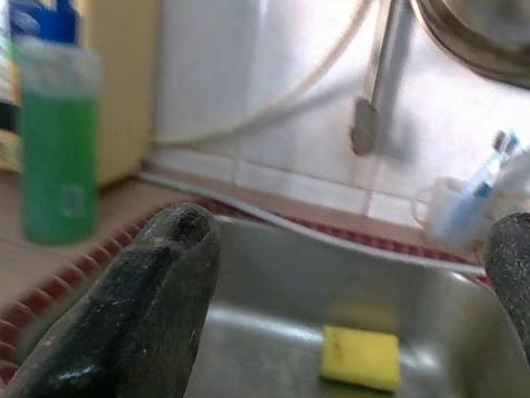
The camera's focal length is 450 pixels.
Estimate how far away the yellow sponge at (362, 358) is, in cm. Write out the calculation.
Physical span ≈ 9.3 cm
Endpoints: (323, 353), (398, 364)
Span in pixels = √((398 - 323)² + (364 - 353)²) = 76 px
Depth = focal length × physical span / span in pixels = 450 × 9.3 / 76 = 55.1 cm
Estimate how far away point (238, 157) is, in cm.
62.3
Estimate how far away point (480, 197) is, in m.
0.528
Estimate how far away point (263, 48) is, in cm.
57.5
